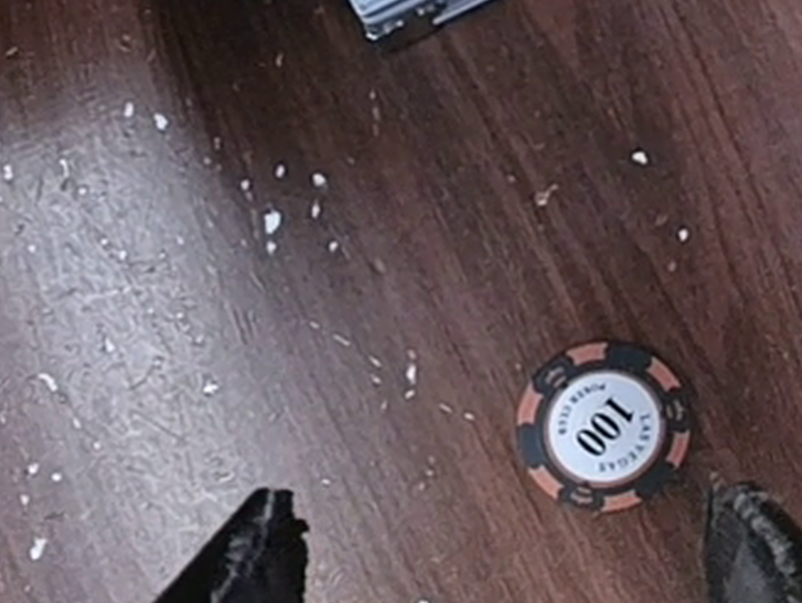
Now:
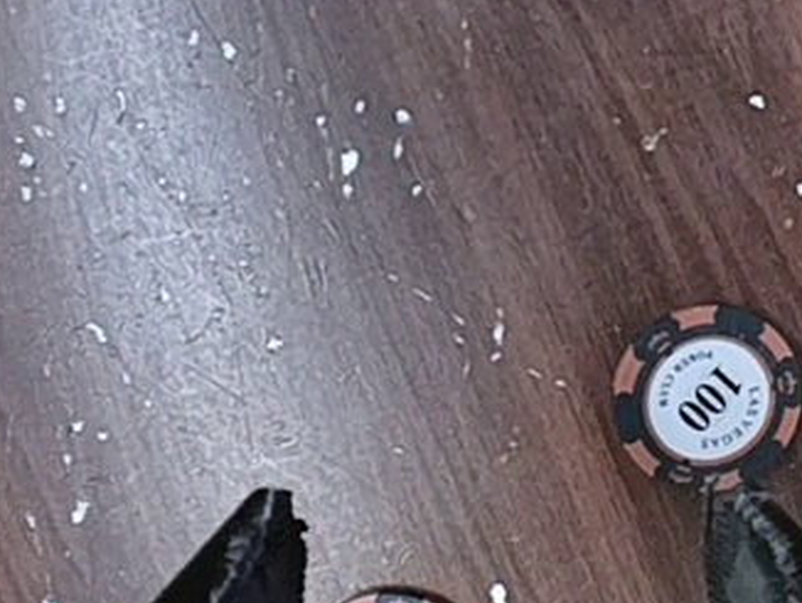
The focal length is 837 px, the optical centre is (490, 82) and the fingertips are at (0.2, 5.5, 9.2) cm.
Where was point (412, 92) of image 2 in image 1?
[326, 157]
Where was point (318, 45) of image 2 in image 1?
[241, 116]
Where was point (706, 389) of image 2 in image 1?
[600, 417]
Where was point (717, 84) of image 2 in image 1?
[602, 143]
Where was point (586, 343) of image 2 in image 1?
[491, 379]
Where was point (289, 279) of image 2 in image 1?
[221, 328]
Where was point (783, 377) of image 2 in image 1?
[672, 405]
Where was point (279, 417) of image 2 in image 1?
[217, 454]
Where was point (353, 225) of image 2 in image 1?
[277, 278]
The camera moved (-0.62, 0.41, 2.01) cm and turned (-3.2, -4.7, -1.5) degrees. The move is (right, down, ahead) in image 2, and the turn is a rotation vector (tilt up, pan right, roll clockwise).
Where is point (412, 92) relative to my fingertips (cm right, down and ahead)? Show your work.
In image 1: (326, 157)
Lens distortion: small
With the camera's turn undone = (326, 157) rotated by (3.2, 4.7, 1.5) degrees = (395, 106)
Parallax in x = 395 − 412 = -17 px
Pixels from centre = 395 − 490 = -95 px
Depth = (focal length × move right − pixels from centre × move ahead) ÷ parallax = (837 × (-0.62) − (-95) × 2.01) ÷ (-17) = (-518.94 − (-190.95)) ÷ (-17) = -327.99 ÷ (-17) = 19.3 cm
Right of the camera = (x − centre x) × depth ÷ focal length = (412 − 490) × 19.3 ÷ 837 = -1.8 cm
Down from the camera = (y − centre y) × depth ÷ focal length = (92 − 82) × 19.3 ÷ 837 = 0.2 cm
Offset = (right, down, depth) − fingertips = (-1.8, 0.2, 19.3) − (0.2, 5.5, 9.2) = (-2.0, -5.3, 10.1) cm
Between the fingers? no
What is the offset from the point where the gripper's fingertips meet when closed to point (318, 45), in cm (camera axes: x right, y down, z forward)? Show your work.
In image 1: (241, 116)
Lens distortion: too large to triangulate
Estimated depth ≈ 18.9 cm
Right of the camera = (x − centre x) × depth ÷ focal length = (318 − 490) × 18.9 ÷ 837 = -3.9 cm
Down from the camera = (y − centre y) × depth ÷ focal length = (45 − 82) × 18.9 ÷ 837 = -0.8 cm
Offset = (right, down, depth) − fingertips = (-3.9, -0.8, 18.9) − (0.2, 5.5, 9.2) = (-4.1, -6.3, 9.7) cm
Between the fingers? no
